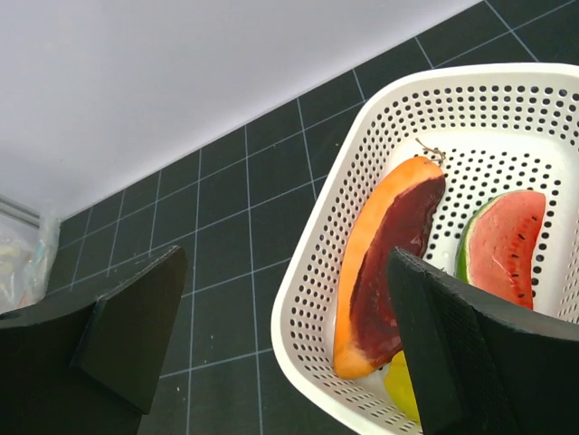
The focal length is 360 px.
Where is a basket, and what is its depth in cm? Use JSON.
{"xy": [503, 121], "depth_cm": 38.4}
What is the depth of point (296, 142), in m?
0.564
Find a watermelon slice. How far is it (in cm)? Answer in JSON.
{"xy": [499, 236], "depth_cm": 31.9}
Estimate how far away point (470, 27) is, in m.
0.504
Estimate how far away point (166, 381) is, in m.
0.470
